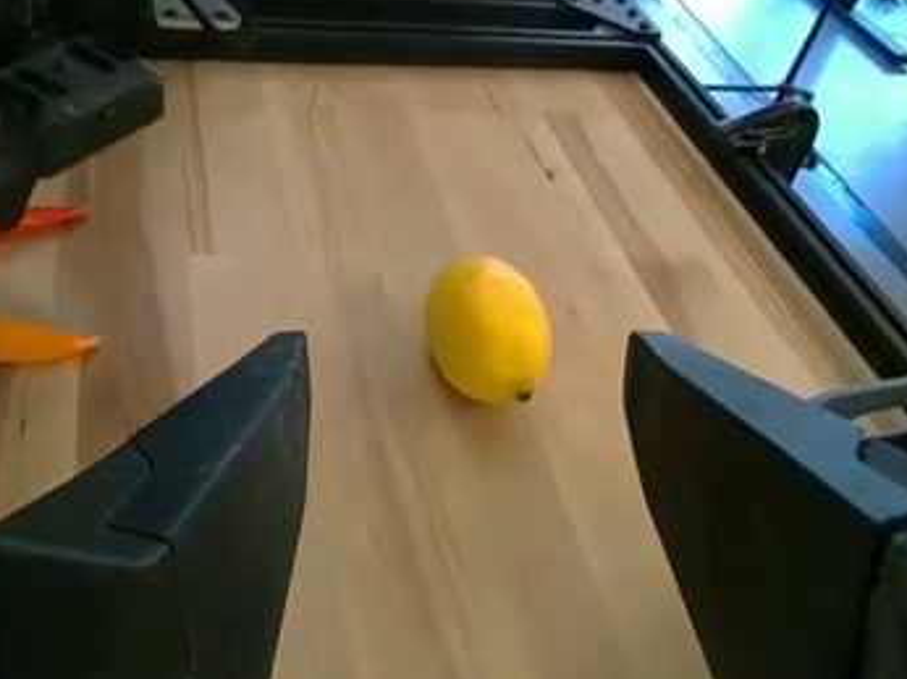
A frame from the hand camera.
Moving the small orange-red pepper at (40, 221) horizontally to reach the lemon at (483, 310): right or left?
Answer: right
Is the lemon small enough across to fit between gripper fingers set to 20 millimetres? True or false?
Answer: false
